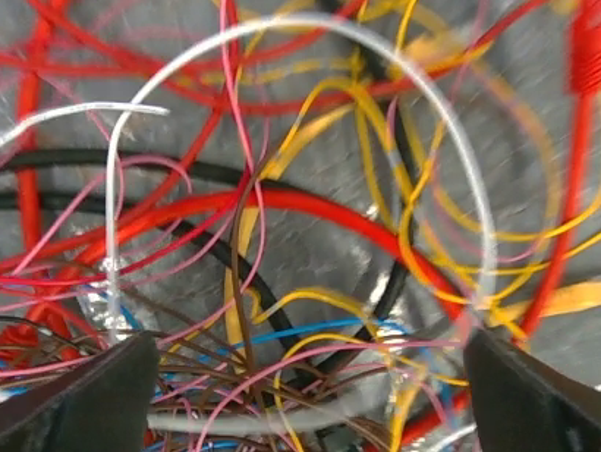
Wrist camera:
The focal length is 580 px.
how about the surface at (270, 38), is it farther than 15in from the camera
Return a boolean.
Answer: false
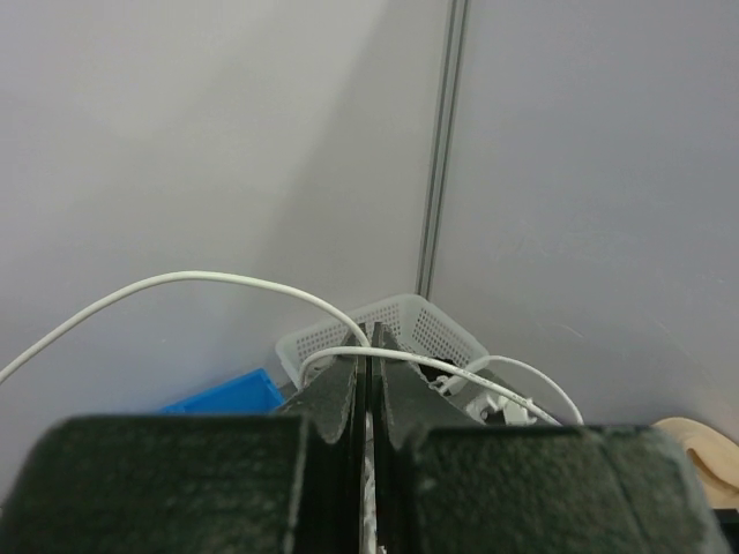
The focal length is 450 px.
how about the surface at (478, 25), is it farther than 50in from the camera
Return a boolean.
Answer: false
